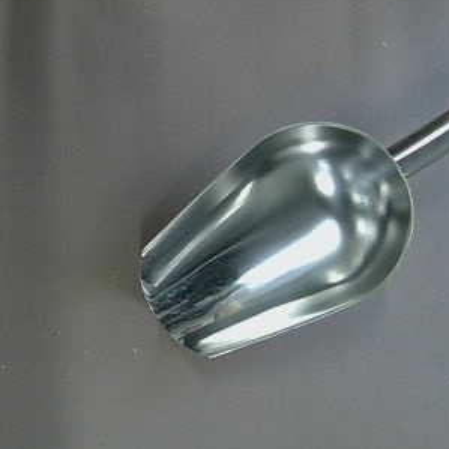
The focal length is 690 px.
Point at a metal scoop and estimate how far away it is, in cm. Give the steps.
Pixel: (302, 226)
Opposite edges: (306, 123), (406, 245)
Apparent span = √((406 − 306)² + (245 − 123)²) = 158 px
Real span ≈ 8.1 cm
Distance from the camera = focal length × real span / apparent span = 690 × 8.1 / 158 = 35.4 cm
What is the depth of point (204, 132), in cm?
39.8
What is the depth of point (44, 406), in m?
0.395
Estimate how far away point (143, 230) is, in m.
0.397
